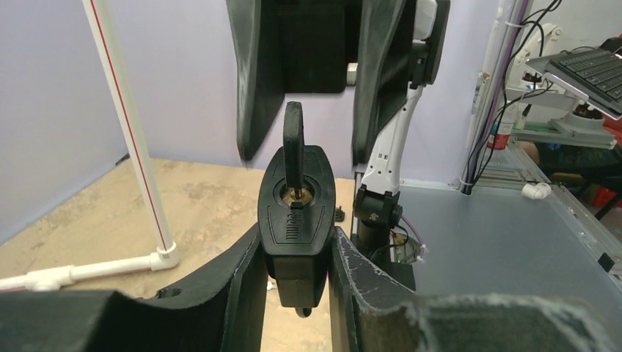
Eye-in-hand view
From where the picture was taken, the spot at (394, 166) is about 21.8 in away.
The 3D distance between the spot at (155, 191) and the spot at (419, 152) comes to 25.8 in.
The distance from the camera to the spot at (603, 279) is 24.0 in.
